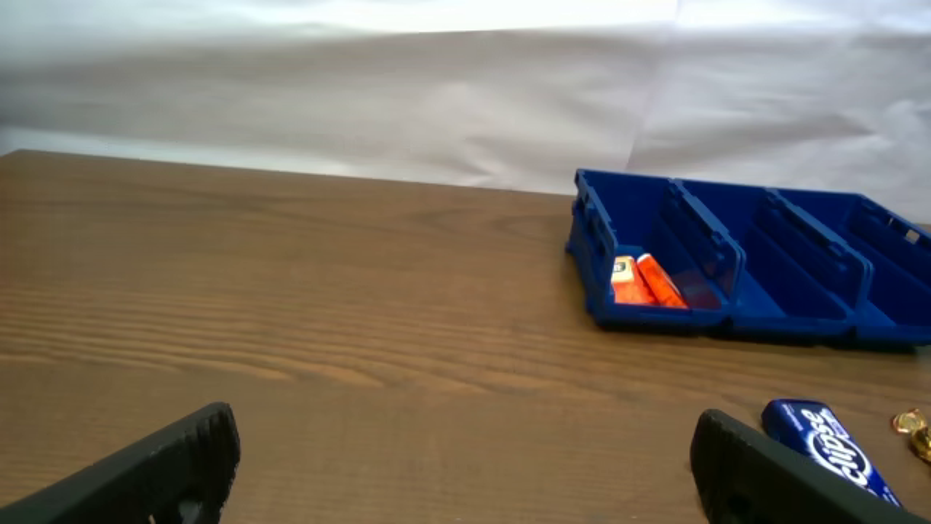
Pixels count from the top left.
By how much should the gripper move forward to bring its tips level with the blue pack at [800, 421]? Looks like 0.16 m.
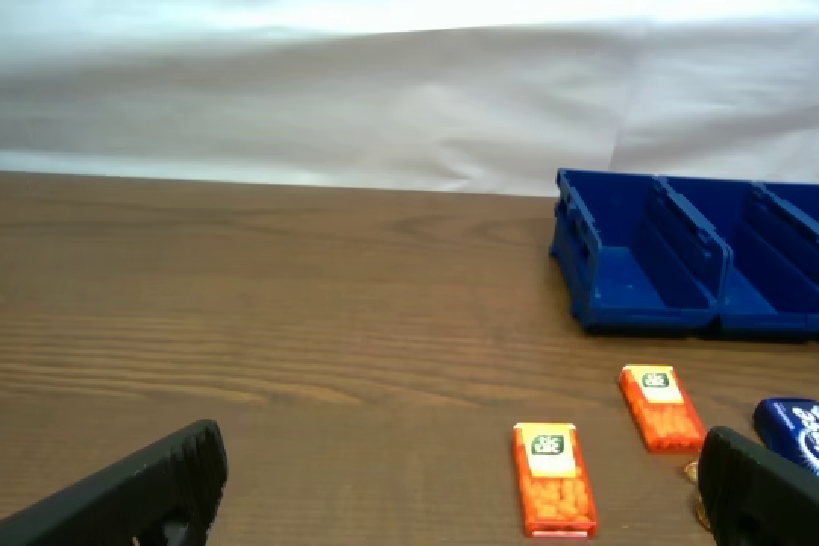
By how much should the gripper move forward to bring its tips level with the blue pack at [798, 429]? Looks like 0.16 m.
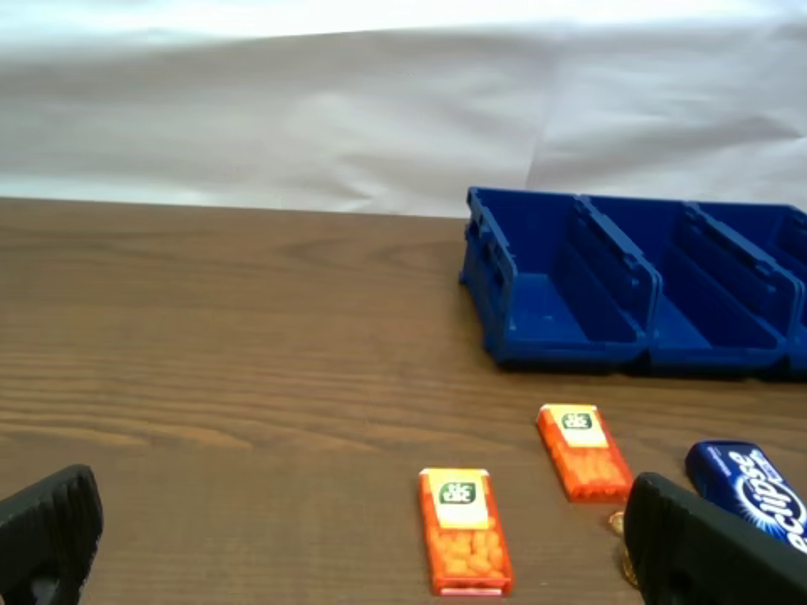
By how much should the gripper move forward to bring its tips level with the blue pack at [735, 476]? Looks like 0.16 m.
